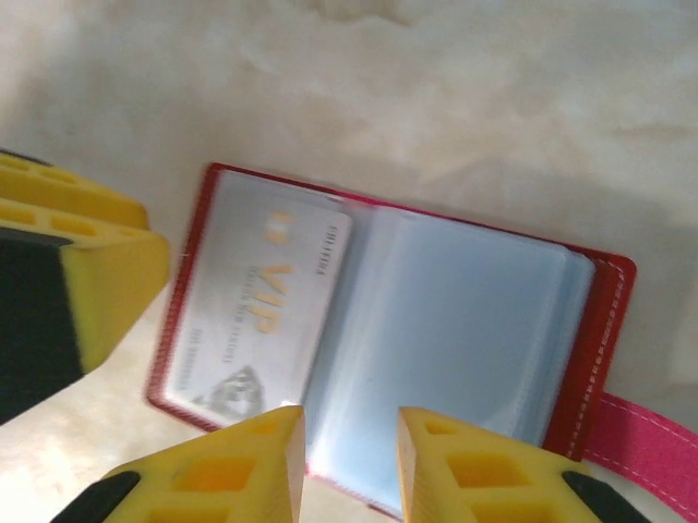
Question: Sideways adjustment for the pale credit card at 269,255? Use centimeters.
Answer: 3.0 centimetres to the left

Question: find the forward offset of the pale credit card at 269,255 from the fingertips along the gripper's pointing direction
Use centimeters.
Answer: 7.8 centimetres

